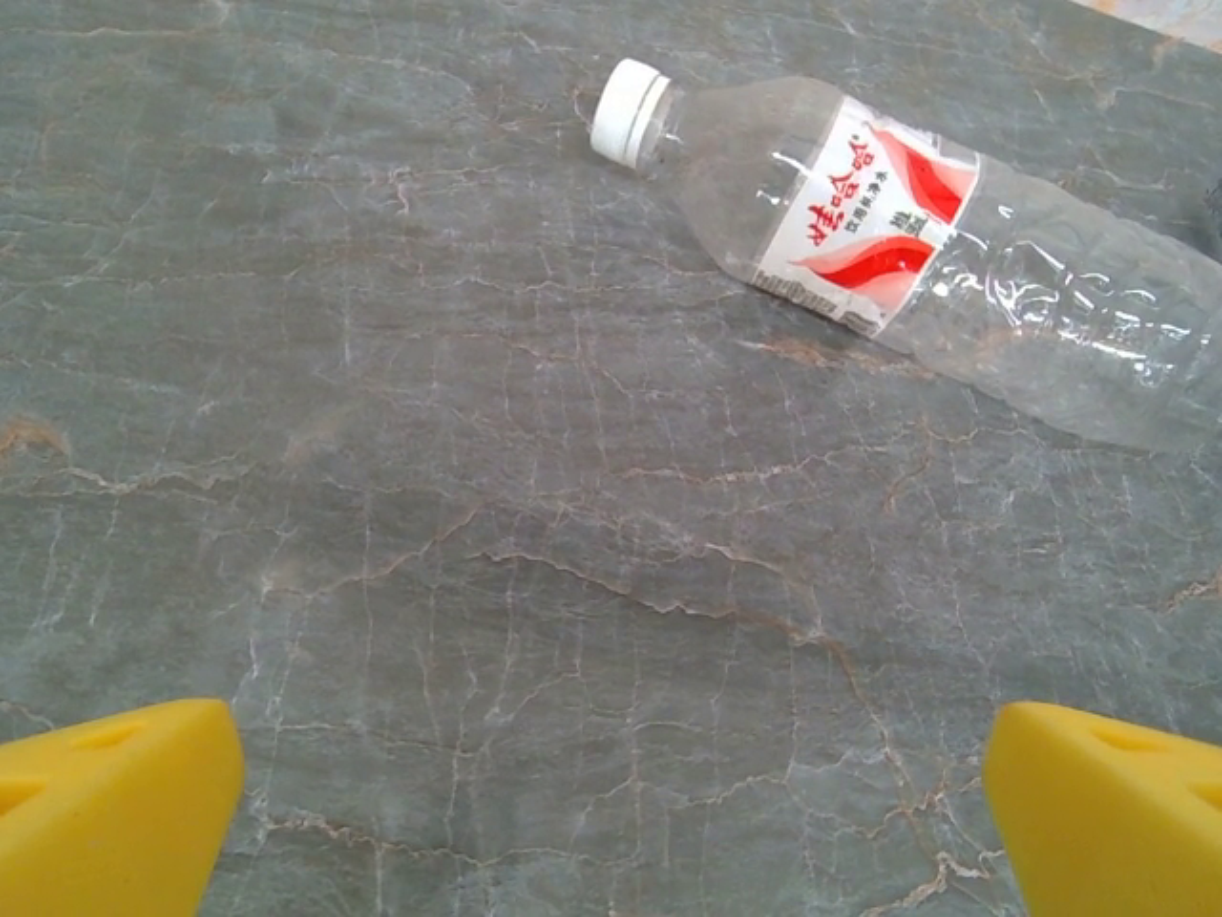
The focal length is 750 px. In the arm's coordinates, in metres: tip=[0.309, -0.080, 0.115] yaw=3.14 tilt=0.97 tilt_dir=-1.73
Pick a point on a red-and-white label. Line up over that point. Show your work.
Red-and-white label: at (881, 201)
Spot straight below the gripper: (522, 802)
Error right in the image ≈ 0.093 m
Error up in the image ≈ 0.160 m
Image right, in the arm's axes = (cos(yaw), sin(yaw)) = (cos(3.14), sin(3.14)) = (-1.000, 0.002)
Image up, in the arm's axes = (-sin(yaw), cos(yaw)) = (-0.002, -1.000)
Move = error right × image right + error up × image up = 0.093 × (-1.000, 0.002) + 0.160 × (-0.002, -1.000) = (-0.093, -0.160) m
Goal = tip + move = (0.309, -0.080) + (-0.093, -0.160) = (0.216, -0.240) m
Distance to move = √((-0.093)² + (-0.160)²) = 0.185 m
Lined up to begin with (within 0.02 m)? 0.185 ≥ 0.02, so no
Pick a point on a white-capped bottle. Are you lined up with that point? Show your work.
White-capped bottle: at (1075, 314)
Spot straight below the gripper: (522, 802)
Error right in the image ≈ 0.157 m
Error up in the image ≈ 0.133 m
Image right, in the arm's axes = (cos(yaw), sin(yaw)) = (cos(3.14), sin(3.14)) = (-1.000, 0.002)
Image up, in the arm's axes = (-sin(yaw), cos(yaw)) = (-0.002, -1.000)
Move = error right × image right + error up × image up = 0.157 × (-1.000, 0.002) + 0.133 × (-0.002, -1.000) = (-0.157, -0.133) m
Goal = tip + move = (0.309, -0.080) + (-0.157, -0.133) = (0.152, -0.213) m
Distance to move = √((-0.157)² + (-0.133)²) = 0.206 m
Lined up (within 0.02 m)? 0.206 ≥ 0.02, so no
